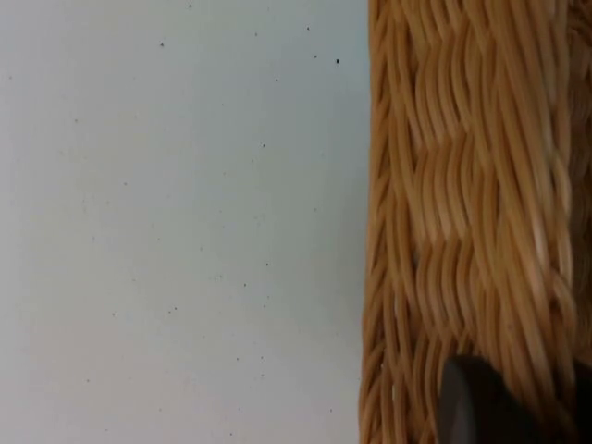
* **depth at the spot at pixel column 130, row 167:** 0.23 m
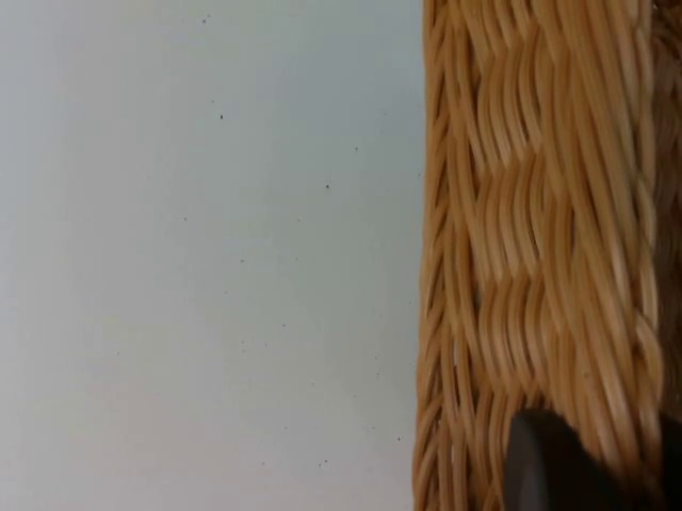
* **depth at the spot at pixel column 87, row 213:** 0.23 m
